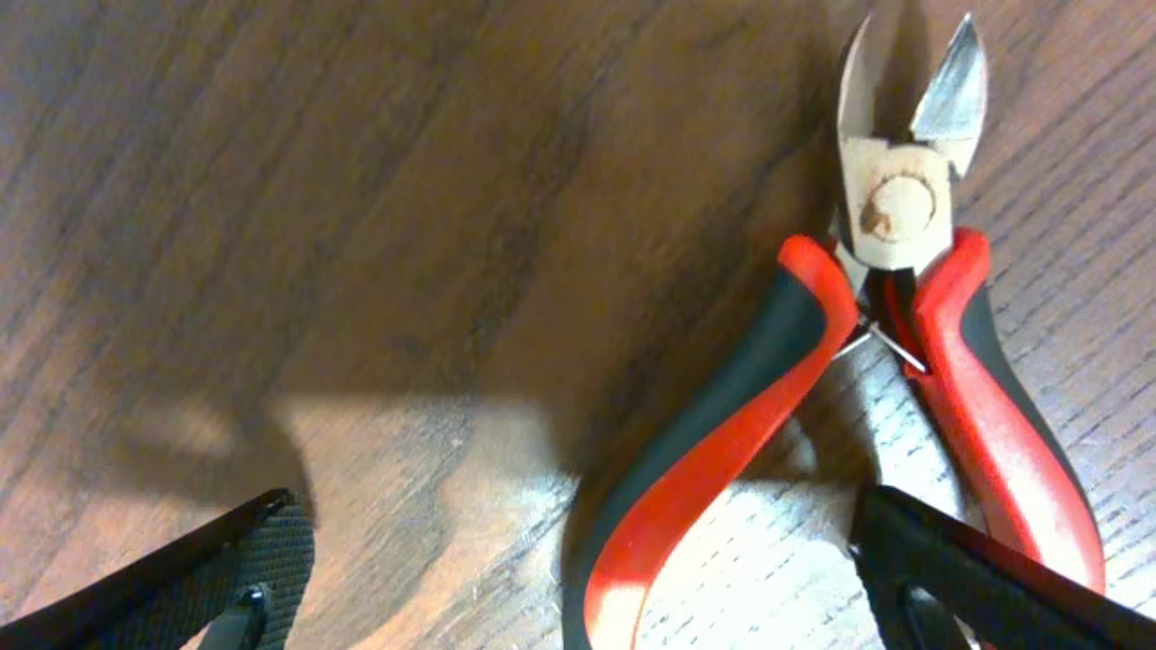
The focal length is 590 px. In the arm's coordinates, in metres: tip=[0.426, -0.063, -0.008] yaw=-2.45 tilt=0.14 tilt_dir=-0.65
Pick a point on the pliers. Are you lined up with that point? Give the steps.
Pliers: at (896, 242)
Where the gripper would land: (571, 537)
Error right in the picture: about 0.039 m
Error up in the picture: about 0.051 m
Picture right, in the arm's axes = (cos(yaw), sin(yaw)) = (cos(-2.45), sin(-2.45)) = (-0.770, -0.638)
Picture up, in the arm's axes = (-sin(yaw), cos(yaw)) = (0.638, -0.770)
Move = error right * picture right + error up * picture up = 0.039 * (-0.770, -0.638) + 0.051 * (0.638, -0.770) = (0.003, -0.064) m
Goal = tip + move = (0.426, -0.063) + (0.003, -0.064) = (0.429, -0.127) m
Length of the move = sqrt(0.003^2 + (-0.064)^2) = 0.064 m
Lined up (within 0.02 m)? 0.064 >= 0.02, so no
